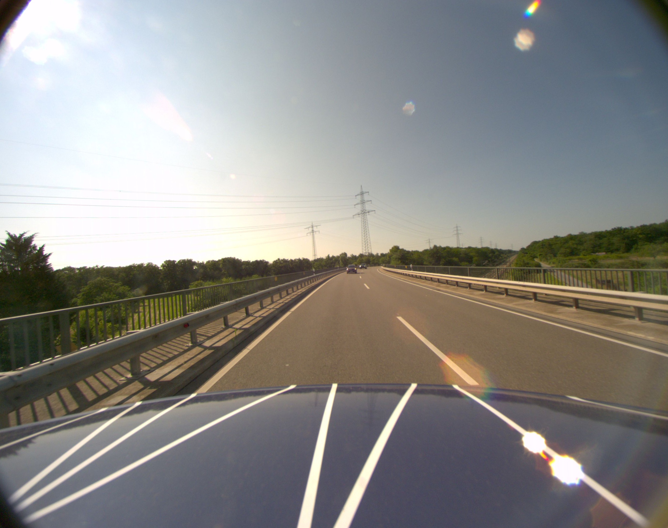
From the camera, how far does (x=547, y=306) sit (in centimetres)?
736

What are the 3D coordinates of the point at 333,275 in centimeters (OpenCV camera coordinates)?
(-25, 129, 3410)

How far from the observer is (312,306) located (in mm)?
9485

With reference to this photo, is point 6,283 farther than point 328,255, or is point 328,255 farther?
point 328,255

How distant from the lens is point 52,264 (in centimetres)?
2450

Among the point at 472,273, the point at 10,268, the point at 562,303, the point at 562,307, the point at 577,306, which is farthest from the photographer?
the point at 10,268

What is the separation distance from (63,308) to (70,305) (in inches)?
22.9

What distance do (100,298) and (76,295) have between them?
4943cm

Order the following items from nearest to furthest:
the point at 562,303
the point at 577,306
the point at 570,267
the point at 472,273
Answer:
the point at 577,306 → the point at 562,303 → the point at 472,273 → the point at 570,267

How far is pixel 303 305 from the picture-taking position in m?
9.91

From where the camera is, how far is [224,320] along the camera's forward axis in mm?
5328

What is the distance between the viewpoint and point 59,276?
80.3ft

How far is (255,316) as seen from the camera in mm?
7827

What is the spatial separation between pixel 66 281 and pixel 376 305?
32.8 metres

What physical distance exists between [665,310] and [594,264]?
99694 mm

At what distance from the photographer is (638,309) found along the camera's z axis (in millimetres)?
4718

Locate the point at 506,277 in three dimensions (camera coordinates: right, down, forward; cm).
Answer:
(756, 48, 1035)

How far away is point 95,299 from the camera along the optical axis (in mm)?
73911

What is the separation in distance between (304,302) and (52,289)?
94.9 ft

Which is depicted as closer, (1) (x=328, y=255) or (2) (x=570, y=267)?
(1) (x=328, y=255)

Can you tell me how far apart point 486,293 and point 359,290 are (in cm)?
674

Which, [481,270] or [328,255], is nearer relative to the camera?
[481,270]

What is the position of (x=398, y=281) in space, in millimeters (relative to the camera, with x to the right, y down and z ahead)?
(5403, 1286, 20006)
